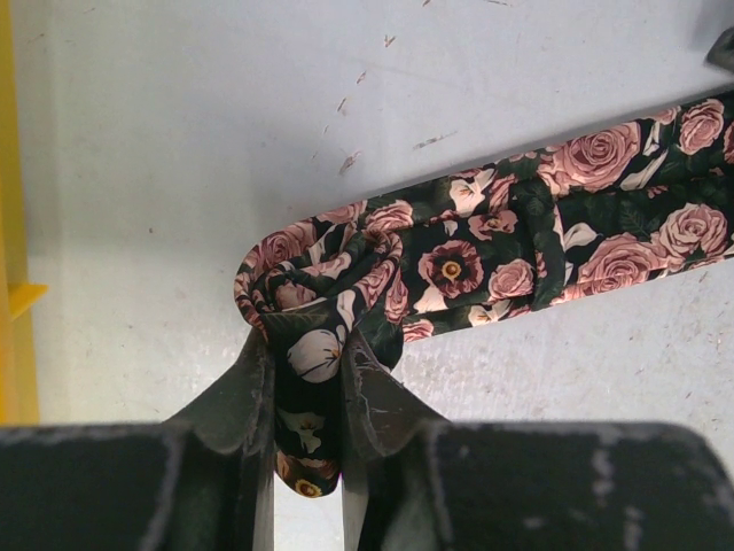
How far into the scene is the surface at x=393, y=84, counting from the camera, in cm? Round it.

approximately 18 cm

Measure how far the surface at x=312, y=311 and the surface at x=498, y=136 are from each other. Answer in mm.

approximately 115 mm

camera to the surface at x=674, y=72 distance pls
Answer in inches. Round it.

approximately 8 in

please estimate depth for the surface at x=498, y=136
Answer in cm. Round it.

approximately 19 cm

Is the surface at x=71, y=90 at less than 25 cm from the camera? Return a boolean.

true

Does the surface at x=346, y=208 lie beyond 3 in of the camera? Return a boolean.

true

